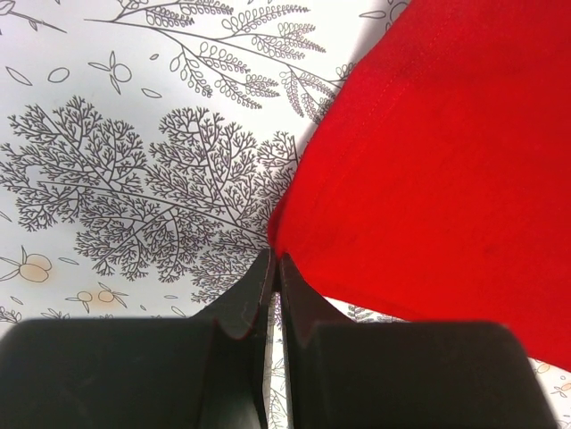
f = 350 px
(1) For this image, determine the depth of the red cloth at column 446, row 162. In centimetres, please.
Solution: 15 centimetres
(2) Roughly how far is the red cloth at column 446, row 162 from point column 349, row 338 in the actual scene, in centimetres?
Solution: 14 centimetres
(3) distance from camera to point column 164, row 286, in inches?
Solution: 6 inches
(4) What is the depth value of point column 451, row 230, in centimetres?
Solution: 17 centimetres
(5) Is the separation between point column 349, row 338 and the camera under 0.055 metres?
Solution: yep
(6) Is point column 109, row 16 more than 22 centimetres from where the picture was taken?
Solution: nope
